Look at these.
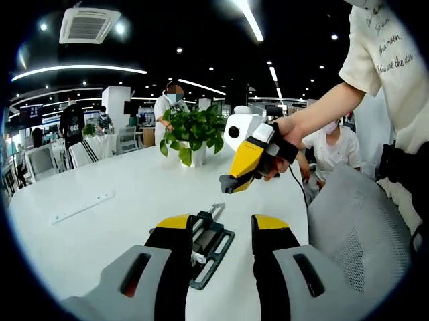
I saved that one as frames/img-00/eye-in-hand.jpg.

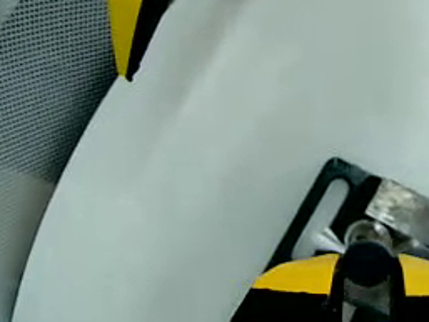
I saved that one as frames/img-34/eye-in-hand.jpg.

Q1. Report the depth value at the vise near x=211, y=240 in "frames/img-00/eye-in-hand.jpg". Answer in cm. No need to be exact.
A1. 23 centimeters

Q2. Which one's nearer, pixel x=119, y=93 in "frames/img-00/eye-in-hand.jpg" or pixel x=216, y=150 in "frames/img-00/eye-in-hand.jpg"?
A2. Pixel x=216, y=150 in "frames/img-00/eye-in-hand.jpg"

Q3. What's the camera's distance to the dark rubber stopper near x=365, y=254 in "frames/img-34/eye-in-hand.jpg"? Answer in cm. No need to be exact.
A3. 12 centimeters

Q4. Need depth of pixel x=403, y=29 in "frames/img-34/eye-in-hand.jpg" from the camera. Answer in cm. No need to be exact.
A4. 20 centimeters

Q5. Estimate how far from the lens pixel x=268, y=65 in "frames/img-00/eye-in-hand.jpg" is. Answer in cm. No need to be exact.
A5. 365 centimeters

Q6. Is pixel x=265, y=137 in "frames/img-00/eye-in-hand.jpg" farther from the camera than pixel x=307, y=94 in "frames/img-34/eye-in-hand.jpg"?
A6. No

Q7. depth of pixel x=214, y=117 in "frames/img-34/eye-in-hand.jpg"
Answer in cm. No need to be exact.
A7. 23 centimeters

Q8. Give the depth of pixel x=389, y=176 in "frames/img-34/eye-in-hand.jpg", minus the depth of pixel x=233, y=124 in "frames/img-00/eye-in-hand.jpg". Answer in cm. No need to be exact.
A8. -6 centimeters

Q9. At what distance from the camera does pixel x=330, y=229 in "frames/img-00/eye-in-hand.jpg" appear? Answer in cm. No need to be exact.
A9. 20 centimeters

